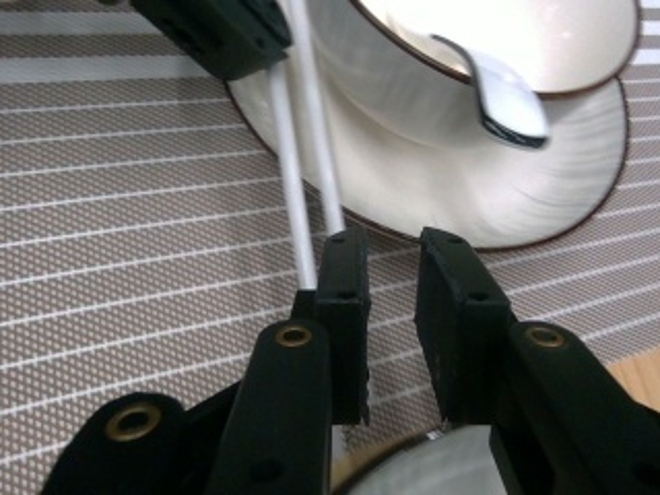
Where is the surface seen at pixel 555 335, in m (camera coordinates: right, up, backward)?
(0.037, -0.014, -0.071)

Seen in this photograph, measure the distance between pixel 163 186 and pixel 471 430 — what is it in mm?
129

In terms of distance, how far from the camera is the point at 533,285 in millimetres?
185

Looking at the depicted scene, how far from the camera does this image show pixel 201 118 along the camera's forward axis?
17.8cm

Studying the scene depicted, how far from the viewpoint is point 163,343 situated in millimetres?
145

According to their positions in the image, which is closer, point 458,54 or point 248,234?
point 458,54

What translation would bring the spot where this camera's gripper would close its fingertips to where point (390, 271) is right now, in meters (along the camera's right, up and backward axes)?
(0.010, -0.003, -0.061)

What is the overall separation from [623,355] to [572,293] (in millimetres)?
33

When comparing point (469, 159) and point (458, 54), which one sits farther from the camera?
point (469, 159)

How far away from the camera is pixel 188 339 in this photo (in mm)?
147

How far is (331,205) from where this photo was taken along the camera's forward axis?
136mm

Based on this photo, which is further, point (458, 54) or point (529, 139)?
point (458, 54)

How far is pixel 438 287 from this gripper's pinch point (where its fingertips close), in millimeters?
26

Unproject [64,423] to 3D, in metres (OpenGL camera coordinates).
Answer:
(-0.076, -0.051, -0.132)

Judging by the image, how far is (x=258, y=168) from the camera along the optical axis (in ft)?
0.577

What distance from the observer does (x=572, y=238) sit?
199 mm

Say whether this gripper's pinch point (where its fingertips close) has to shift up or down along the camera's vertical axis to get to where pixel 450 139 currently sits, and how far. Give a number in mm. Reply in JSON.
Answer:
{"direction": "up", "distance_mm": 41}

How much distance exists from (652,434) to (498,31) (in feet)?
0.565

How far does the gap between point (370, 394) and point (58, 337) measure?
100 mm

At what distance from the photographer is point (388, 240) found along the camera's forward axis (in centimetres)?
17.7

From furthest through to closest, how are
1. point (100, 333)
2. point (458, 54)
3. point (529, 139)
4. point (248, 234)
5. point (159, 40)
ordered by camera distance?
point (159, 40), point (248, 234), point (100, 333), point (458, 54), point (529, 139)

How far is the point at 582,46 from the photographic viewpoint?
0.157 metres

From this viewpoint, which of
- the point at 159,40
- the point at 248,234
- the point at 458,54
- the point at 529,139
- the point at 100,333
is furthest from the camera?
the point at 159,40

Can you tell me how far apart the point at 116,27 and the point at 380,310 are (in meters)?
0.155

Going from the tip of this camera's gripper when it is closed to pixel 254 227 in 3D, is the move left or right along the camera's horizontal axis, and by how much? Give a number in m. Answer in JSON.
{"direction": "left", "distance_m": 0.041}

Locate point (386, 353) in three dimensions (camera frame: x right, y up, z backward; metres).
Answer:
(0.021, -0.038, -0.160)
